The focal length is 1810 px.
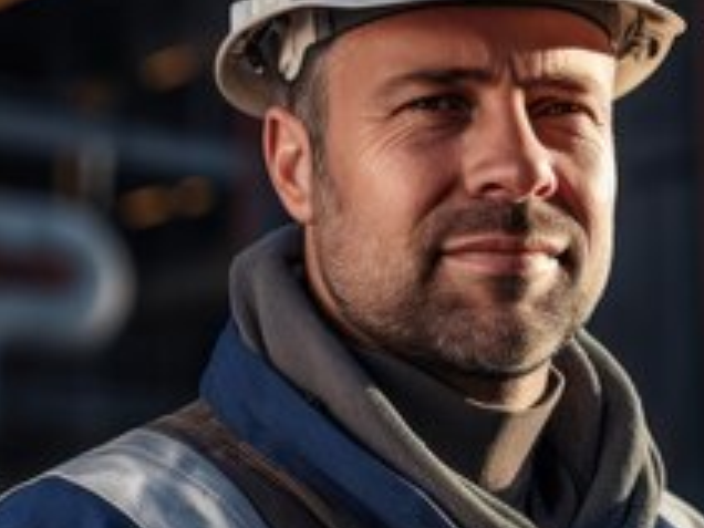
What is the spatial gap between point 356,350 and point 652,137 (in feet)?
56.1

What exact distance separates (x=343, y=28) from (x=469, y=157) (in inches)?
8.7

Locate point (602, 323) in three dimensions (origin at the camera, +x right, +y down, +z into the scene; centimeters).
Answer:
(252, 60, 1807)

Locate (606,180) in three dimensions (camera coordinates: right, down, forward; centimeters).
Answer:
(27, -9, 192)

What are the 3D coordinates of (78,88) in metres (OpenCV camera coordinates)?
(-4.29, -2.78, 29.68)

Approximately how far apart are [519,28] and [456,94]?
104 millimetres

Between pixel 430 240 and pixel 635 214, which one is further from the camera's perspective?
pixel 635 214

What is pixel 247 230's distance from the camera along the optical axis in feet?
62.5

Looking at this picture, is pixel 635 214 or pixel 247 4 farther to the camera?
pixel 635 214

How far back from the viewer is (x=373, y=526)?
175 centimetres

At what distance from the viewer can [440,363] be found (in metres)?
1.86

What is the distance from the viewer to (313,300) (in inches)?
77.4

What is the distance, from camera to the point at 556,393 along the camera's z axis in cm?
198

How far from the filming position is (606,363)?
2.05 m

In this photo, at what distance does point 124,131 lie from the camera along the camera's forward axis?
25.4 meters

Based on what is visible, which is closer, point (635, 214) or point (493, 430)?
point (493, 430)

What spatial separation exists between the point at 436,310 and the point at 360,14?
1.06ft

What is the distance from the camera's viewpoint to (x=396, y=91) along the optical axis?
6.05 ft

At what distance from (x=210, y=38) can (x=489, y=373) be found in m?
24.1

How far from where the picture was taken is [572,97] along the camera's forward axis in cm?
188

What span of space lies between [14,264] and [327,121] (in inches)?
765
